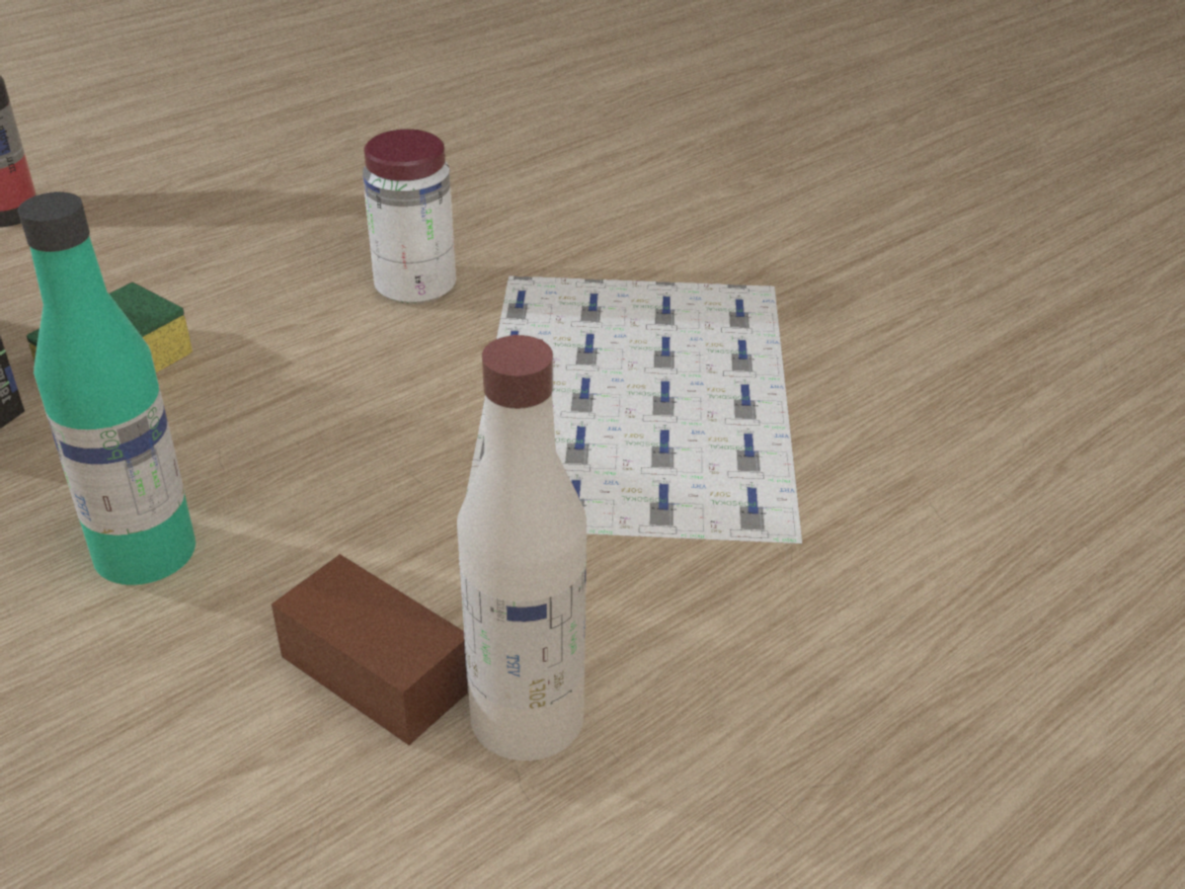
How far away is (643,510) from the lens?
819mm

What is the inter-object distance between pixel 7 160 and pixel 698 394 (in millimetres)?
599

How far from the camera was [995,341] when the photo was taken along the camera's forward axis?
3.193 ft

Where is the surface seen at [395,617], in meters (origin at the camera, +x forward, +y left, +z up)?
(0.688, 0.104, -0.091)

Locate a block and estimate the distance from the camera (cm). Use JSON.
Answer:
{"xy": [373, 647], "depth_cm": 67.1}

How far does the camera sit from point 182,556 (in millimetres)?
771

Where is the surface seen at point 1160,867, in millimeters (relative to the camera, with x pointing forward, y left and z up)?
(623, -271, -202)

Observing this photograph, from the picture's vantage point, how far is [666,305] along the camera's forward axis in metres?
1.00

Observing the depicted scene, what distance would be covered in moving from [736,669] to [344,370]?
37.8cm

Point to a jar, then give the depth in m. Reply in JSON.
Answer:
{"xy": [409, 215], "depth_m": 0.948}

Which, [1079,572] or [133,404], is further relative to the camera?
[1079,572]

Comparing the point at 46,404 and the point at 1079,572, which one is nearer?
the point at 46,404

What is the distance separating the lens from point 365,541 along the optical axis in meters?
0.79

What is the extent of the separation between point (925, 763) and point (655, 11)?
105.7 centimetres

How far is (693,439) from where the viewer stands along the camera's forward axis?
87.6 centimetres

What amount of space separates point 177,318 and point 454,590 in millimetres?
317

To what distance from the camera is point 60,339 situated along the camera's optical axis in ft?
2.19

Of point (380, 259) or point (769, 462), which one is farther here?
point (380, 259)

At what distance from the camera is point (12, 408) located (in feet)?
2.88
